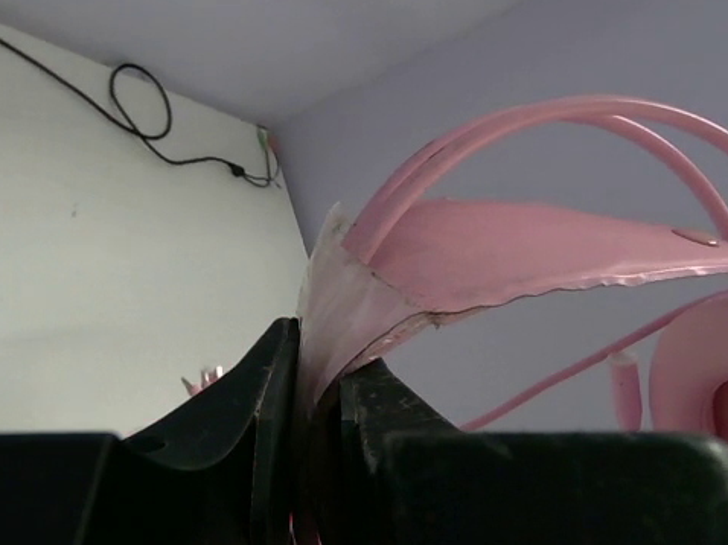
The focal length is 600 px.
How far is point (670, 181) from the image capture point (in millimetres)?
782

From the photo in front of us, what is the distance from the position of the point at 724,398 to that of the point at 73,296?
49.5cm

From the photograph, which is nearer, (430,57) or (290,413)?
(290,413)

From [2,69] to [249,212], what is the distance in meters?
0.372

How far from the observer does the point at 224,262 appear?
749 mm

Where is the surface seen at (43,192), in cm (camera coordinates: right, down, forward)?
(-29.1, -7.3, 52.7)

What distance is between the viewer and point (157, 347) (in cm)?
59.2

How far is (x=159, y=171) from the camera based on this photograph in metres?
0.691

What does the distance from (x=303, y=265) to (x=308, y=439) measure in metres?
0.842

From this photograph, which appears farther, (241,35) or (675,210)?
(675,210)

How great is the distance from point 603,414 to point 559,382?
0.225 ft

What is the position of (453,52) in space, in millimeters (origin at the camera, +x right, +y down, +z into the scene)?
(132, -328, 888)

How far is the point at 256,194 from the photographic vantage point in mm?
884

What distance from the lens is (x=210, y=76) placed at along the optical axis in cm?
78.7

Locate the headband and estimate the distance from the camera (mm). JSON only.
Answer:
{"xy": [506, 253], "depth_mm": 143}

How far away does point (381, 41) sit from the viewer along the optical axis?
0.844 meters

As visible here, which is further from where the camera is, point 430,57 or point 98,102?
point 430,57

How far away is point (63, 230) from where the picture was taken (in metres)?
0.532
